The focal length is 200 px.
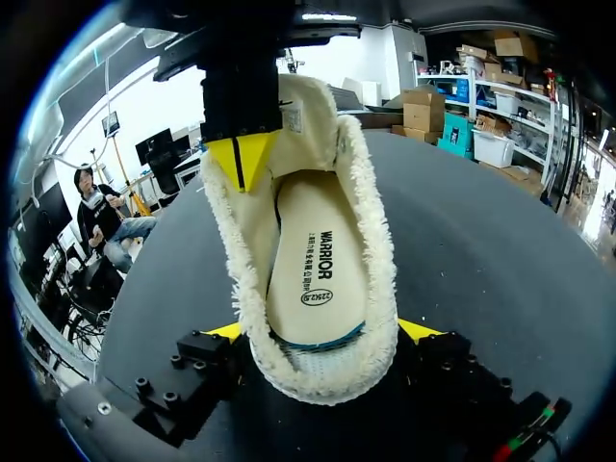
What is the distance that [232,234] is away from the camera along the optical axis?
9.3cm

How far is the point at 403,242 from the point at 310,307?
0.109 m

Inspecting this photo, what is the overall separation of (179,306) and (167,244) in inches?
4.92

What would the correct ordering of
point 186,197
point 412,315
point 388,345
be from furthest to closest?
point 186,197
point 412,315
point 388,345

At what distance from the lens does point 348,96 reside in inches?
86.77

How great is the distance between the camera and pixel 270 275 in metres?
0.121

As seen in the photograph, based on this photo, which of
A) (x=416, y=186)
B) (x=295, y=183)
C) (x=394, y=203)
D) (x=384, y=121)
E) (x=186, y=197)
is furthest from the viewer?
(x=384, y=121)

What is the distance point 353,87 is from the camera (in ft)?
7.331

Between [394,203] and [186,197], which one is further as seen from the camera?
[186,197]

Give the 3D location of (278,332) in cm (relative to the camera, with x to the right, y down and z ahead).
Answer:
(-2.0, 4.2, 8.8)

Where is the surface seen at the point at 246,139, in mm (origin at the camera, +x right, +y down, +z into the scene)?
(-40, -56, 92)

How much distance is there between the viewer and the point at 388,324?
0.222ft

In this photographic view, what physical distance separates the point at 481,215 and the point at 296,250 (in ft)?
0.731

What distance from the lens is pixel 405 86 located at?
212.3 centimetres

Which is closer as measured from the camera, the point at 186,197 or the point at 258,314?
the point at 258,314

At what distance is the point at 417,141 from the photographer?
52.4cm

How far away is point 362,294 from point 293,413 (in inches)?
2.92

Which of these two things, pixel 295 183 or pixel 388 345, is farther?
pixel 295 183

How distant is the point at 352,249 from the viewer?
0.399 feet

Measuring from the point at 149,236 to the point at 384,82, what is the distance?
135.22 inches

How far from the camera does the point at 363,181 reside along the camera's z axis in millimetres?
90

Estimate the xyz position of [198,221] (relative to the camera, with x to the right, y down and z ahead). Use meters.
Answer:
(-0.172, -0.032, 0.246)

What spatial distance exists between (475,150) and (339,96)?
1.926 metres
